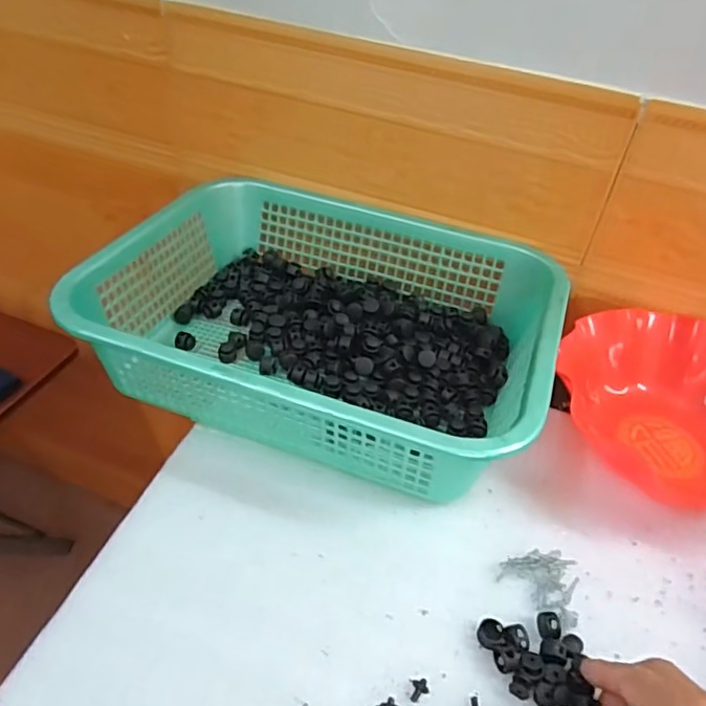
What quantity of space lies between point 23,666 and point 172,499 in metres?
0.14

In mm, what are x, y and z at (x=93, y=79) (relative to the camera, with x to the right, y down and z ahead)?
(-286, -302, 683)

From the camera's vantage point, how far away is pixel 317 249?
27.01 inches

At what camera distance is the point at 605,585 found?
446 millimetres

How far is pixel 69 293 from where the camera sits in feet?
1.60

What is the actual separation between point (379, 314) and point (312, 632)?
0.32m

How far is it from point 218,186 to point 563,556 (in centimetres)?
47.4

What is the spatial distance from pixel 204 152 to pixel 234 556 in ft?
1.51

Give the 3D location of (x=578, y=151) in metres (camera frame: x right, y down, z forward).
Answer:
(0.202, -0.180, 0.552)

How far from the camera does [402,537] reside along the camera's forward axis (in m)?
0.46

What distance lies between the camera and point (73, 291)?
0.49 metres

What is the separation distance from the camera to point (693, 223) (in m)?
0.55

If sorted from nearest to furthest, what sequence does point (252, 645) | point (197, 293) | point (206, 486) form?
point (252, 645)
point (206, 486)
point (197, 293)

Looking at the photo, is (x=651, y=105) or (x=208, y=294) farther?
(x=208, y=294)

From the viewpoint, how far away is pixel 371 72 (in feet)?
1.92

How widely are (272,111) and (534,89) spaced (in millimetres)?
266

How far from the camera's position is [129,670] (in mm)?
386

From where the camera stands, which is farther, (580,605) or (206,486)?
(206,486)

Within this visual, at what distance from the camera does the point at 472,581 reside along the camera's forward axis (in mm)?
439

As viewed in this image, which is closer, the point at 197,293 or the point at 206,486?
the point at 206,486

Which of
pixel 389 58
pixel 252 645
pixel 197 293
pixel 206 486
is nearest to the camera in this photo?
pixel 252 645

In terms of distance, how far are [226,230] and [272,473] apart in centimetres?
30.3

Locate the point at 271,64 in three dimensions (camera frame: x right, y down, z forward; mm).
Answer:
(-81, -287, 615)
